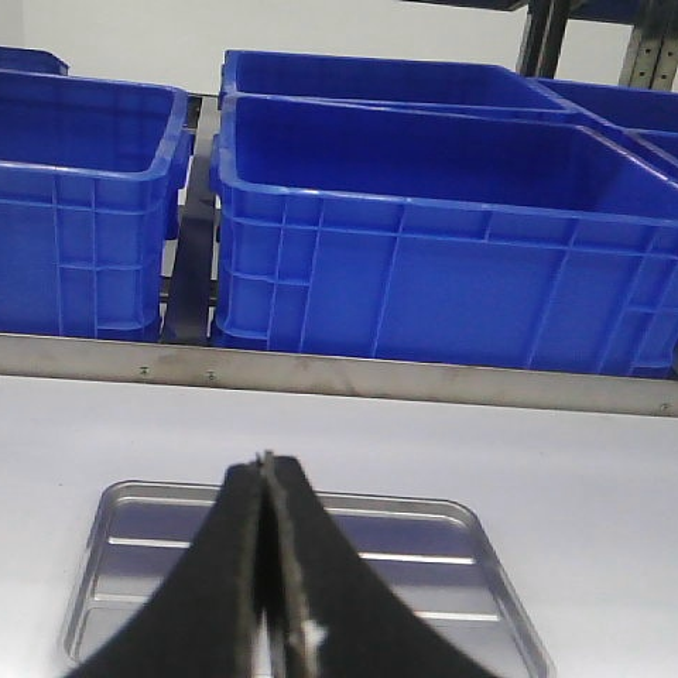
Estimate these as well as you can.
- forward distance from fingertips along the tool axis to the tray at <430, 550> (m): 0.254
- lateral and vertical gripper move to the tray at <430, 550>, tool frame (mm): right: 104 / down: 209
